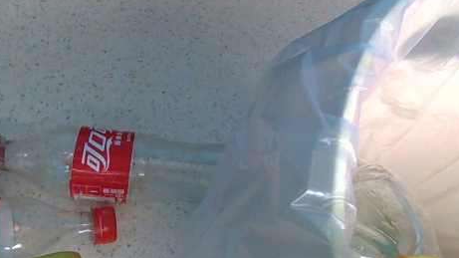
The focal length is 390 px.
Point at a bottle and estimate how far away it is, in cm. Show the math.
Pixel: (87, 162)
Edge pixels: (89, 198), (97, 129)
Span in pixels = √((97 − 89)² + (198 − 129)²) = 69 px
Physical span ≈ 5.7 cm
Depth = focal length × physical span / span in pixels = 390 × 5.7 / 69 = 32.2 cm
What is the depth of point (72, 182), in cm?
30.9
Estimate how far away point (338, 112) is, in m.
0.113
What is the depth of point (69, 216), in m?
0.332
